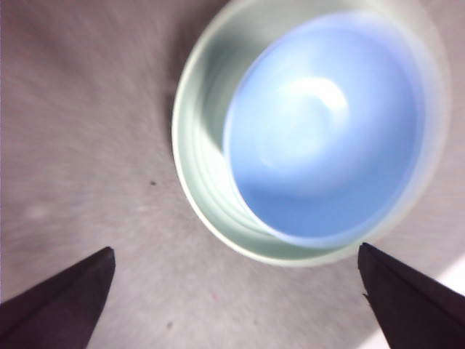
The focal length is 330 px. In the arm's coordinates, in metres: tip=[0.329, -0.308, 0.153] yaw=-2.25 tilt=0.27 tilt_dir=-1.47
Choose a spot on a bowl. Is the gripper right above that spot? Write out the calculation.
Bowl: at (327, 131)
Where the gripper would land: (208, 191)
Offset right in the image ~ 0.092 m
Offset up in the image ~ 0.040 m
Image right, in the arm's axes = (cos(yaw), sin(yaw)) = (cos(-2.25), sin(-2.25)) = (-0.628, -0.778)
Image up, in the arm's axes = (-sin(yaw), cos(yaw)) = (0.778, -0.628)
Move = offset right * image right + offset up * image up = 0.092 * (-0.628, -0.778) + 0.040 * (0.778, -0.628) = (-0.027, -0.097) m
Goal = tip + move = (0.329, -0.308) + (-0.027, -0.097) = (0.302, -0.405) m
Length of the move = sqrt((-0.027)**2 + (-0.097)**2) = 0.101 m
Lined up (within 0.02 m)? 0.101 >= 0.02, so no
